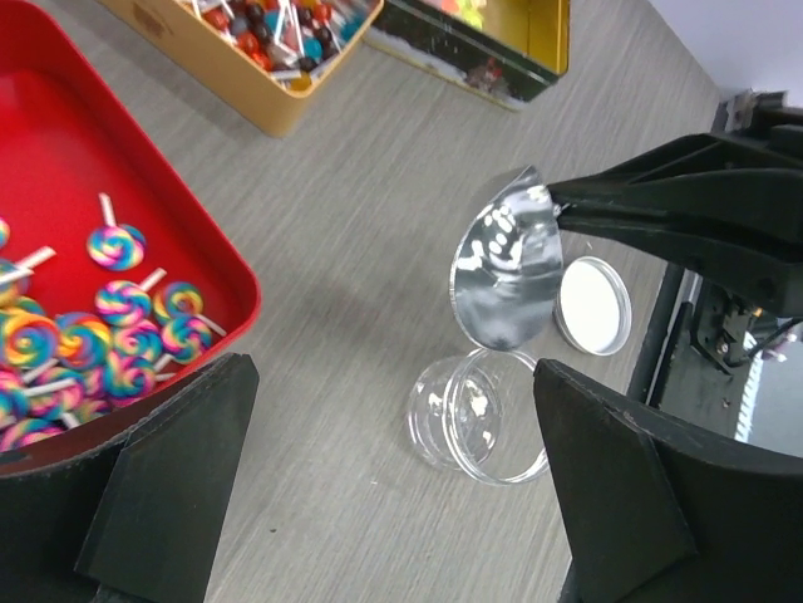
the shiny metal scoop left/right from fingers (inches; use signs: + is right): +2.0
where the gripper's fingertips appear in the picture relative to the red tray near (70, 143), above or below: below
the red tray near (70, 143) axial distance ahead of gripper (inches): 6.1
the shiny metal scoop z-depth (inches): 8.7
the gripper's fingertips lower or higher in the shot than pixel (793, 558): higher
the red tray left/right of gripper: left
